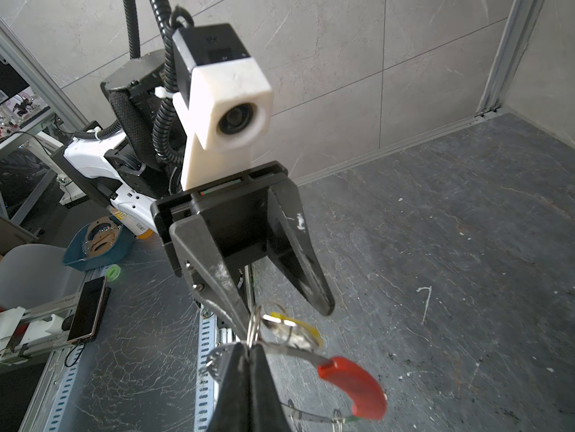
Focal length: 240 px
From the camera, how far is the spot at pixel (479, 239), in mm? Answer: 516 millimeters
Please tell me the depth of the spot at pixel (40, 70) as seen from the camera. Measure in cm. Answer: 45 centimeters
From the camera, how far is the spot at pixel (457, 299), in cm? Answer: 46 centimeters
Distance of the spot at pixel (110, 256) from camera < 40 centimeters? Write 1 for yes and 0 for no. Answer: 0
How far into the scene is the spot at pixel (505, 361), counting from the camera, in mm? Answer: 402 millimeters
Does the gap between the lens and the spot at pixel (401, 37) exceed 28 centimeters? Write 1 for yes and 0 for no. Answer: 1
